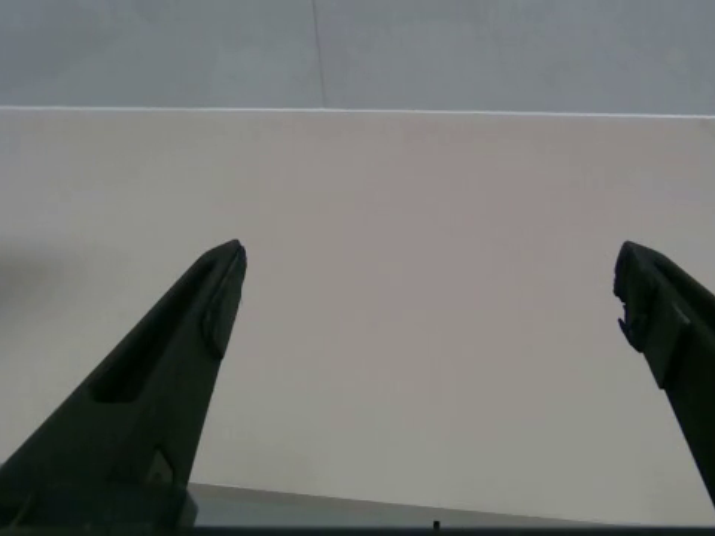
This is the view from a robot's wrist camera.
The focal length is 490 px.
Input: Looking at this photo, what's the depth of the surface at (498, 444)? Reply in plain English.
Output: The surface at (498, 444) appears at a camera distance of 11.8 in.
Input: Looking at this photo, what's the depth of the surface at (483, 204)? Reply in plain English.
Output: The surface at (483, 204) appears at a camera distance of 18.4 in.
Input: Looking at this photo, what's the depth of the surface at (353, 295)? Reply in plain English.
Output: The surface at (353, 295) appears at a camera distance of 15.6 in.
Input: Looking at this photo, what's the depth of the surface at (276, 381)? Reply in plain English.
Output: The surface at (276, 381) appears at a camera distance of 13.5 in.
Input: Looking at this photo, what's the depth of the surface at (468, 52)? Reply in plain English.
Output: The surface at (468, 52) appears at a camera distance of 26.6 in.
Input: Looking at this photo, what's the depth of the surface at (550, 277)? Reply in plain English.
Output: The surface at (550, 277) appears at a camera distance of 15.6 in.
